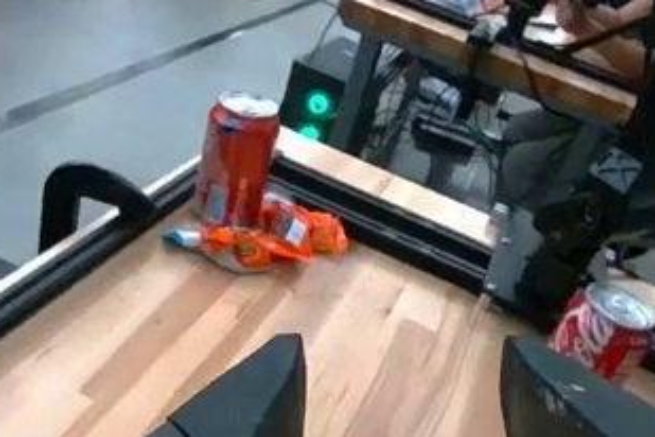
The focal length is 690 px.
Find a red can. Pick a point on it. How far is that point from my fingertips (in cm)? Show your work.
Where the fingertips would meet: at (411, 372), depth ≈ 11.0 cm
Red can: at (238, 147), depth ≈ 61.6 cm
Ahead = object depth - fingertip depth = 61.6 - 11.0 = 50.6 cm
Right of the fingertips ≈ -10.8 cm
Down from the fingertips ≈ -11.2 cm
Distance = √(ahead² + right² + down²) = √(50.6² + (-10.8)² + (-11.2)²) = 52.9 cm
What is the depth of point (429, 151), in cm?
277.0
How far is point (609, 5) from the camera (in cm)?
166.8
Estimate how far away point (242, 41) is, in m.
3.750
